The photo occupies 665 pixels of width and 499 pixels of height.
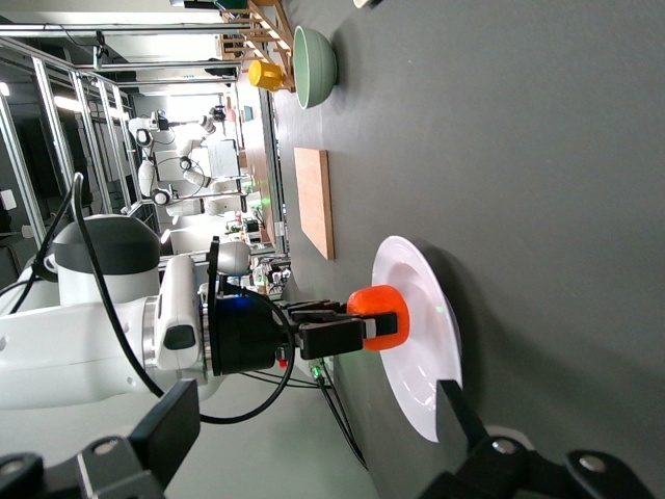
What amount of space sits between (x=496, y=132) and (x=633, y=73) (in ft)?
0.356

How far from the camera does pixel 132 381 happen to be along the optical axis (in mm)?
325

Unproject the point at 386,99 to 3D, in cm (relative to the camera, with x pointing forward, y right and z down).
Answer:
(49.5, 6.2, -18.7)

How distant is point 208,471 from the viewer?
35.04 inches

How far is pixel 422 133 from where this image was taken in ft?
1.367

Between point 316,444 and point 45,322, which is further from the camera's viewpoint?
point 316,444

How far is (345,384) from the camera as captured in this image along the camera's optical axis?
93.7 cm

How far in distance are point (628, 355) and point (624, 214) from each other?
0.077m

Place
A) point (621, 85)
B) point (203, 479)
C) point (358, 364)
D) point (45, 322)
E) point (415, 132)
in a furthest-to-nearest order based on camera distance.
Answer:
point (203, 479), point (358, 364), point (415, 132), point (45, 322), point (621, 85)

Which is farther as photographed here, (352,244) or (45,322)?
(352,244)

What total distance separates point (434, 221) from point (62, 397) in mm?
367

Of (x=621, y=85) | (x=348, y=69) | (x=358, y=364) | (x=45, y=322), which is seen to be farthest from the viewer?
(x=358, y=364)

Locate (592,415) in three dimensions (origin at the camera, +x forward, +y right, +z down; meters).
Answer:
(0.248, 0.160, 0.102)

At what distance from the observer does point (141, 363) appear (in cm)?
31.7

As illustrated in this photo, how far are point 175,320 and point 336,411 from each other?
73.7 cm

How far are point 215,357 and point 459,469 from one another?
0.934 feet

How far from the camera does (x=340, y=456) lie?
900 millimetres

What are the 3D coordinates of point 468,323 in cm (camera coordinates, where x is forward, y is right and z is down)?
(37.7, 12.4, 6.8)

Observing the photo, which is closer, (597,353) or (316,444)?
(597,353)

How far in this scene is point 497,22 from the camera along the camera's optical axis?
11.25 inches

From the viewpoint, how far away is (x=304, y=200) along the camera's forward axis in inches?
41.69

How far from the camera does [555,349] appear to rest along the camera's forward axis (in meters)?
0.271

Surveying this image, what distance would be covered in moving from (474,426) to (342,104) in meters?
0.628
